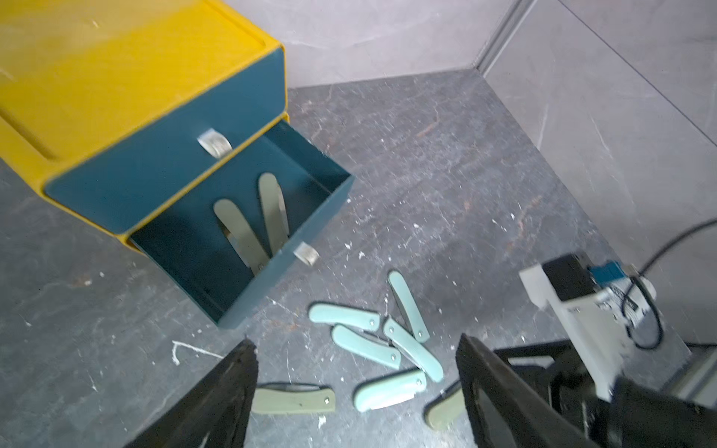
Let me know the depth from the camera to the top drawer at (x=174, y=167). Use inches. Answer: 7.6 inches.
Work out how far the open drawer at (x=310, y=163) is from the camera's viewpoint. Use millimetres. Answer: 314 millimetres.
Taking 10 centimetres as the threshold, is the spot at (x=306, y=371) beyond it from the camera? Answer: Yes.
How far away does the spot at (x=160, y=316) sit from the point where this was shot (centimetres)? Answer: 30.2 centimetres.
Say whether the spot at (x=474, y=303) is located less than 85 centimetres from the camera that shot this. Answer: Yes.
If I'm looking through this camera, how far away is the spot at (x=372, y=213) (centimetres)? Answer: 42.0 centimetres.
